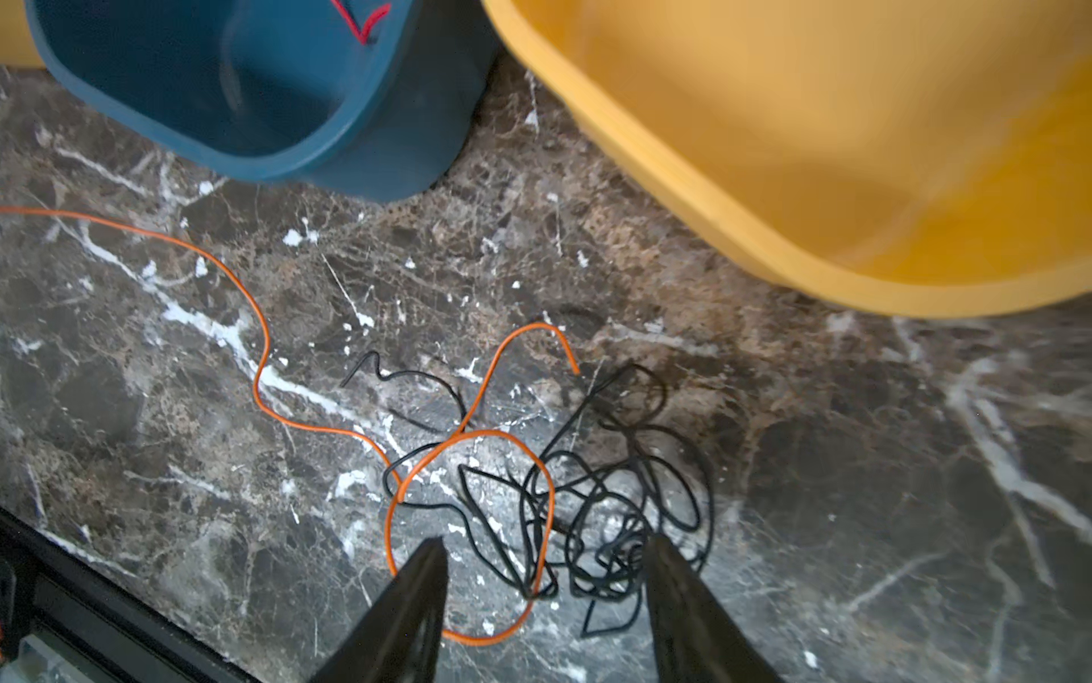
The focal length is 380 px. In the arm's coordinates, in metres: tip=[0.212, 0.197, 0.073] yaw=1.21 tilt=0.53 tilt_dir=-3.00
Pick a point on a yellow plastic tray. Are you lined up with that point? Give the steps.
Yellow plastic tray: pixel (866, 140)
Spot straight below the gripper: (584, 470)
Error right in the image: about 0.093 m
Error up in the image: about 0.110 m
Image right, in the arm's axes = (cos(yaw), sin(yaw)) = (cos(1.21), sin(1.21)) = (0.353, 0.936)
Image up, in the arm's axes = (-sin(yaw), cos(yaw)) = (-0.936, 0.353)
Move = error right * image right + error up * image up = 0.093 * (0.353, 0.936) + 0.110 * (-0.936, 0.353) = (-0.070, 0.126) m
New position = tip + move = (0.212, 0.197) + (-0.070, 0.126) = (0.142, 0.323) m
Length of the move = sqrt((-0.070)^2 + 0.126^2) = 0.144 m
Lined up (within 0.02 m)? 0.144 >= 0.02, so no
